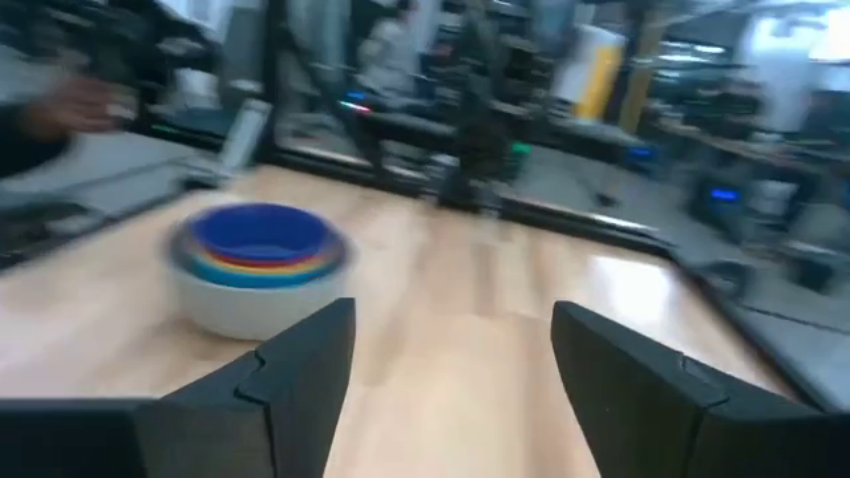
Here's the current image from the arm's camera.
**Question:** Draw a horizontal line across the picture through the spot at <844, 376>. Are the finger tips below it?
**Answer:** Nope

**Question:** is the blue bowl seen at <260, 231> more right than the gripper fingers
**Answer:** Nope

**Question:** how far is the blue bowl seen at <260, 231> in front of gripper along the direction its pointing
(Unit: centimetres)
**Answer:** 28.9 centimetres

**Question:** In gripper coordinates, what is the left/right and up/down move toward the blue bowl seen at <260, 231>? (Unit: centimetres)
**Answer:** 16.2 centimetres to the left and 7.8 centimetres down

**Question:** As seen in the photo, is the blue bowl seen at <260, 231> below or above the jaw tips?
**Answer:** Above

